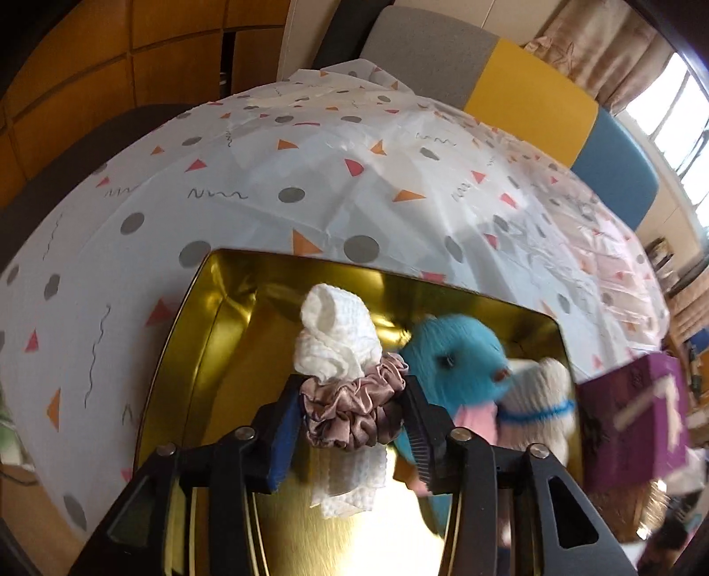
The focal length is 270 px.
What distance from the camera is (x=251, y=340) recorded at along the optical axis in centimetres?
17.8

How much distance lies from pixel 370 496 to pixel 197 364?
131 millimetres

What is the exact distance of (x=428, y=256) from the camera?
24.6 cm

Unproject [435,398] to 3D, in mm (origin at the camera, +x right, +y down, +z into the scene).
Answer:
(45, 48, 136)

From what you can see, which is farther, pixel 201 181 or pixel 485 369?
pixel 201 181

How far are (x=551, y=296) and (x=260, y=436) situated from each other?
36.8 centimetres

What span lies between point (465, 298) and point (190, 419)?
0.666ft

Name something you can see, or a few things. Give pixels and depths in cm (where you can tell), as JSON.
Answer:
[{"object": "mauve satin scrunchie", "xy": [355, 412], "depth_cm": 9.7}, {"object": "gold tray", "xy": [213, 319], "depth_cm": 17.3}, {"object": "purple box", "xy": [634, 421]}, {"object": "blue plush", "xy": [461, 359], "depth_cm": 13.2}, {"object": "white plush", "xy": [536, 399], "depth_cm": 12.6}, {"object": "white waffle cloth", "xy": [337, 337], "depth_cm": 10.7}]

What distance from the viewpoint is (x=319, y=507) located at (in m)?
0.132

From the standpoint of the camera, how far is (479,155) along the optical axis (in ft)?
1.235

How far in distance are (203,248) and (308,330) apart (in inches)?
6.42

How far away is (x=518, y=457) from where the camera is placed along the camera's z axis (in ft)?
0.204

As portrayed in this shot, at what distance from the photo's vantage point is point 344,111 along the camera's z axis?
1.206ft

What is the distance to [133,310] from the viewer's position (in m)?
0.168

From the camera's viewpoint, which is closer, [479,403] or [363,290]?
[479,403]

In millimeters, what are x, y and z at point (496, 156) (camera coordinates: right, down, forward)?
(292, -310, 430)

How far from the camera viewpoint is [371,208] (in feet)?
0.868

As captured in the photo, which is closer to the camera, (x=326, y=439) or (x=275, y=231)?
(x=326, y=439)
